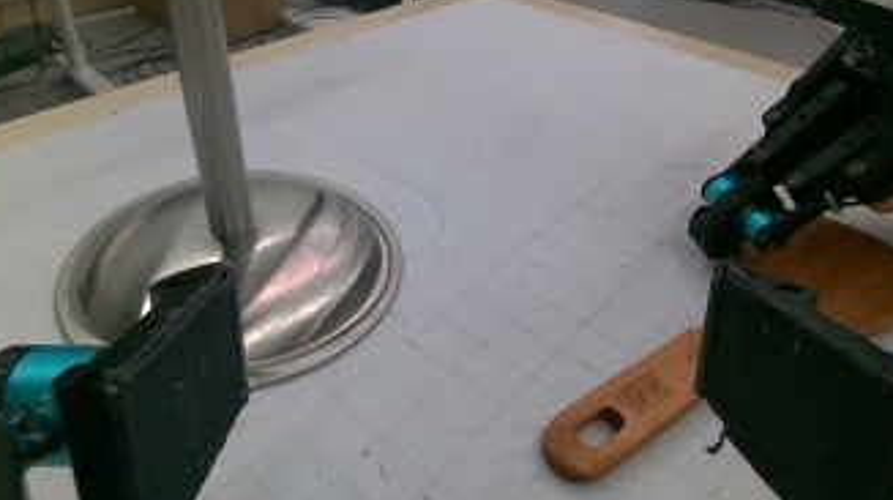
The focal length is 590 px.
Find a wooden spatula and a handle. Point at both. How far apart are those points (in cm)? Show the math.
Wooden spatula: at (872, 285), depth ≈ 27.3 cm
Handle: at (640, 403), depth ≈ 20.8 cm
Offset across the image ≈ 14.0 cm
Depth offset = 27.3 - 20.8 = 6.5 cm
Total distance = √(offset across the image² + depth offset²) = √(14.0² + 6.5²) = 15.4 cm
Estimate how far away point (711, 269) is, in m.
0.282
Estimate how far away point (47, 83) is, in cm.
176.7
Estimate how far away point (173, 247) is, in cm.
26.4
